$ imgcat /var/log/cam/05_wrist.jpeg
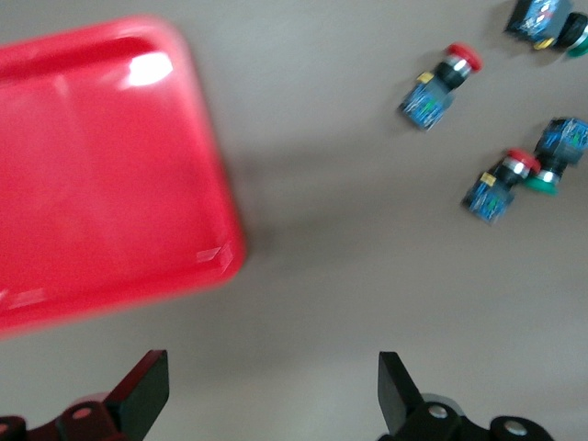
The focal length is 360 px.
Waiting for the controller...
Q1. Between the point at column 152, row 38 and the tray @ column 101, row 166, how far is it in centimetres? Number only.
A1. 13.7

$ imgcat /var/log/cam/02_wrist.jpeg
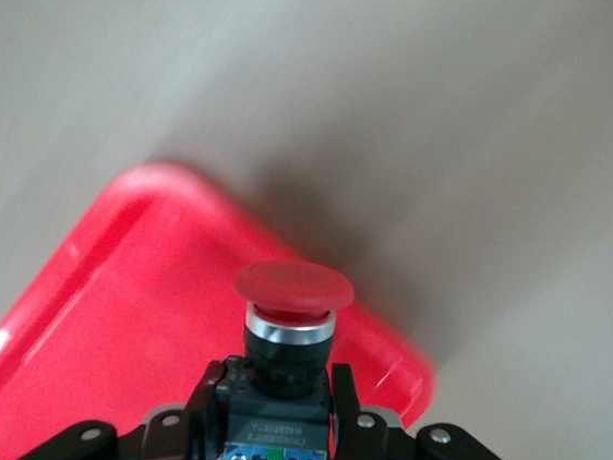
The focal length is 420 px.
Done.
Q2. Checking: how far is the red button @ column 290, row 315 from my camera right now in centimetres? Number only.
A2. 14.0

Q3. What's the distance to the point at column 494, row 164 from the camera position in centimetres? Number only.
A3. 27.9

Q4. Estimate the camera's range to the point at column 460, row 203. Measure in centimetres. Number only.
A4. 28.6

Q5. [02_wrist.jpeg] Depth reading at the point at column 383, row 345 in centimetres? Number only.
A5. 29.6

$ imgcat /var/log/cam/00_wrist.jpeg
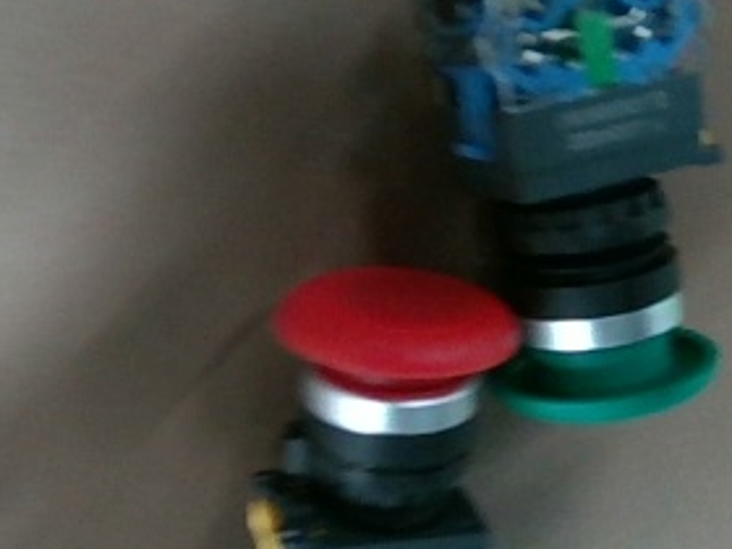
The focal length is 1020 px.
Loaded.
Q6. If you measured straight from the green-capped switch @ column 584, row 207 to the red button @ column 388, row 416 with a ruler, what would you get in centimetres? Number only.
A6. 4.5

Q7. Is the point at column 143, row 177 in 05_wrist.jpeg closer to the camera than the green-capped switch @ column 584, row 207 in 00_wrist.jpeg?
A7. No.

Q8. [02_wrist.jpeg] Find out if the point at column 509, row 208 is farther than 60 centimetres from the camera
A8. No.

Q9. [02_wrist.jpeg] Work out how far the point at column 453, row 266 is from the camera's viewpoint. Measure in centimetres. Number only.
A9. 30.1

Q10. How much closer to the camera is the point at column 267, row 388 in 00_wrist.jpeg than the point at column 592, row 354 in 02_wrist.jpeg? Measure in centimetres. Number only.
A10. 15.8

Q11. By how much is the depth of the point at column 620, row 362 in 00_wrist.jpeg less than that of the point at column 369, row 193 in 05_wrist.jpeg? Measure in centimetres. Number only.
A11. 22.8

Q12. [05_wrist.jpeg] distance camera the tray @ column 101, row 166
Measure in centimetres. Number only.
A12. 36.1

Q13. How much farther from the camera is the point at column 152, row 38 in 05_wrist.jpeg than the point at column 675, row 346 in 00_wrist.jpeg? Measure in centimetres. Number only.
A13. 13.3

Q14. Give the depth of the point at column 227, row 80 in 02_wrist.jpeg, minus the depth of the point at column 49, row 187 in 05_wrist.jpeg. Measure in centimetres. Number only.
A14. -12.2

